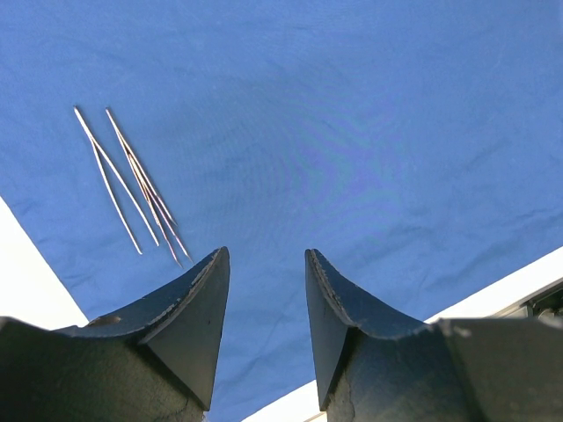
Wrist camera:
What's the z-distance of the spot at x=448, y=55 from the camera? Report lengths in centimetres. 35.4 cm
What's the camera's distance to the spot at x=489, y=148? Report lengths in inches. 15.6 in
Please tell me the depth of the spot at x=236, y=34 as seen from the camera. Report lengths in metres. 0.295 m
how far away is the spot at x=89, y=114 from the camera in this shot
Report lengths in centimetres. 28.1 cm
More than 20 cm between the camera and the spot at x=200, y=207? yes
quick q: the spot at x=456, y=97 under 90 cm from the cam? yes
